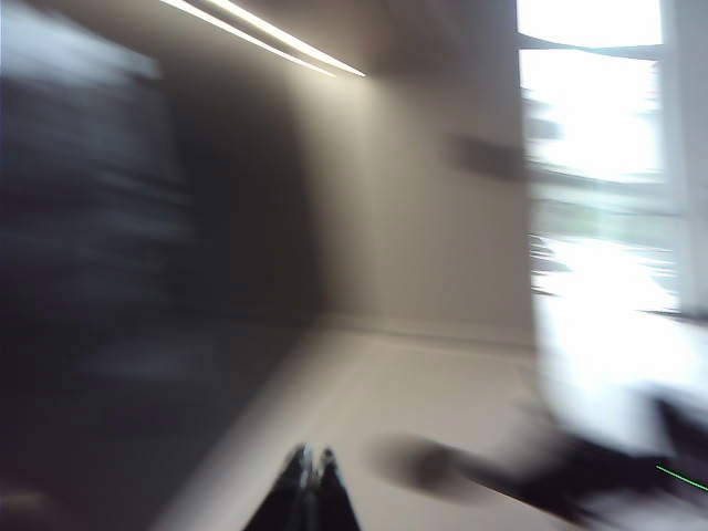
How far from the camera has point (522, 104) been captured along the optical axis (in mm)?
1241

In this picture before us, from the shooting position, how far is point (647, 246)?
163.1cm

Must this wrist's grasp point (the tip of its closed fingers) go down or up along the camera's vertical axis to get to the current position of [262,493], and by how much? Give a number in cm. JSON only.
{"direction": "down", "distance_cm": 34.3}

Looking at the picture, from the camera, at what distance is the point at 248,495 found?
0.84 metres

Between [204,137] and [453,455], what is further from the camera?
[204,137]

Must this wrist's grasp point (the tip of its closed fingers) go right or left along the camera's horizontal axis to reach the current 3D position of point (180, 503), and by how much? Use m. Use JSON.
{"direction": "left", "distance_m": 0.262}

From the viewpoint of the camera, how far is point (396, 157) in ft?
4.41

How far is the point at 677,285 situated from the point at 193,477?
1554 mm

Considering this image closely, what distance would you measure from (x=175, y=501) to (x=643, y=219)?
5.056 ft

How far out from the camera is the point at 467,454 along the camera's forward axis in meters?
0.93

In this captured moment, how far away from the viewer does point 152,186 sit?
160.0 cm

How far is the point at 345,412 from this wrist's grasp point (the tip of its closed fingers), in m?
1.03

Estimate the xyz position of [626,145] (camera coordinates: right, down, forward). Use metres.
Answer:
(0.829, -0.383, 1.591)

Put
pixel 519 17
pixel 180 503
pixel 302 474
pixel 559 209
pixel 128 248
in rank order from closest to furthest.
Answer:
pixel 302 474 < pixel 180 503 < pixel 519 17 < pixel 559 209 < pixel 128 248

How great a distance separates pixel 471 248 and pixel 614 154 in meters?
0.63

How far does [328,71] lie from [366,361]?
0.77 metres

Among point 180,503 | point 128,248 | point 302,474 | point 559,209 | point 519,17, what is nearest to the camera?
point 302,474

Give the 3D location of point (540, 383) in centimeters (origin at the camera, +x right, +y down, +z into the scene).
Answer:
(41.8, 27.6, 119.2)

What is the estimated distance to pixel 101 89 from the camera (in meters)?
1.53

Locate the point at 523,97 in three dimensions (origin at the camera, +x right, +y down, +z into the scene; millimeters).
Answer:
(395, -417, 1244)

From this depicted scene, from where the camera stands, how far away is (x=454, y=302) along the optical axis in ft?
4.66

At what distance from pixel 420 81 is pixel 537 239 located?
1.668 feet

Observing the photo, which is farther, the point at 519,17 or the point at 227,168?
the point at 227,168

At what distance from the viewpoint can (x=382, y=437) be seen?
988 mm

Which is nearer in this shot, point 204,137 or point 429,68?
point 429,68

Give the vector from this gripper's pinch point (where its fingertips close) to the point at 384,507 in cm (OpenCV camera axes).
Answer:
(4.3, 34.7, 71.1)

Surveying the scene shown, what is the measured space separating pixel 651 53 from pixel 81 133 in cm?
174.2
